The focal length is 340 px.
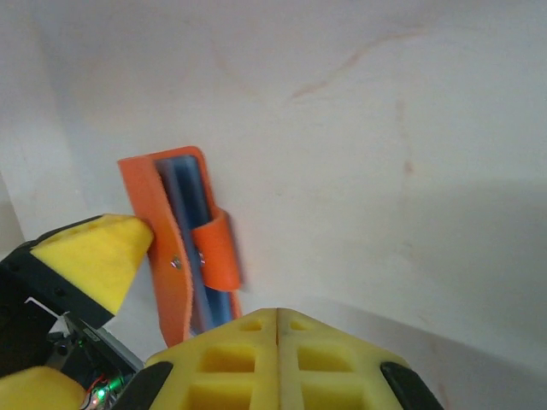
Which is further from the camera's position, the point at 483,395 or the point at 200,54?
the point at 200,54

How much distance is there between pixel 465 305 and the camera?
93mm

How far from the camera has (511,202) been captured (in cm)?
7.8

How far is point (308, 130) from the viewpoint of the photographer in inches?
4.40

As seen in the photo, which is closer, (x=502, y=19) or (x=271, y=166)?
(x=502, y=19)

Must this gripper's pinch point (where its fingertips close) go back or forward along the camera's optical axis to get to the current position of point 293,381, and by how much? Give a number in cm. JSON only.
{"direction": "back", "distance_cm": 3.6}

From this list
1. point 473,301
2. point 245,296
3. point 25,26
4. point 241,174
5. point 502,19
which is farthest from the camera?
point 25,26

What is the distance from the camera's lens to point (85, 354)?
0.40 metres

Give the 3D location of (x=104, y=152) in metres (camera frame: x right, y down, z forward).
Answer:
(-0.117, -0.037, 0.233)

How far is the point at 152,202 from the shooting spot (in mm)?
163

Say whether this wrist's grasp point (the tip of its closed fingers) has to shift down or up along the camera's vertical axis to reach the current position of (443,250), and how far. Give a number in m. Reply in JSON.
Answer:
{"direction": "up", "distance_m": 0.021}

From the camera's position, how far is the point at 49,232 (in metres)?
0.19

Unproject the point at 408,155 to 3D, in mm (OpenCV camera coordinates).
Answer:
(38, -13, 92)

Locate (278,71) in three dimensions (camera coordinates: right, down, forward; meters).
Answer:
(0.002, -0.045, 0.113)

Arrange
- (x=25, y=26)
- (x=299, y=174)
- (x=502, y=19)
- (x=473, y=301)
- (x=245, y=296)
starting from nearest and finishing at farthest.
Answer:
(x=502, y=19) < (x=473, y=301) < (x=299, y=174) < (x=245, y=296) < (x=25, y=26)

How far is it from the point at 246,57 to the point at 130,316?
26.9cm

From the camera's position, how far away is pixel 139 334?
11.88 inches

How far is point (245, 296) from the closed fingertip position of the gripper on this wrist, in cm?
7.5

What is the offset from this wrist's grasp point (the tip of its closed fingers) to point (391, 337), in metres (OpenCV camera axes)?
(0.039, 0.012, 0.020)

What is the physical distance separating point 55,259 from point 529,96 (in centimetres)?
20.8

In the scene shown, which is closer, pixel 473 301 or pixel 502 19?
pixel 502 19

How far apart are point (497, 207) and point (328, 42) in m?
0.06

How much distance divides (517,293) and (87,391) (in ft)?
1.50

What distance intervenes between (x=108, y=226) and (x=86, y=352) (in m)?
0.32

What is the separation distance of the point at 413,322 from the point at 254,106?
0.303 feet

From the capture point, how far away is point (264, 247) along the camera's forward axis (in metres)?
0.14

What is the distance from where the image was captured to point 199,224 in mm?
158
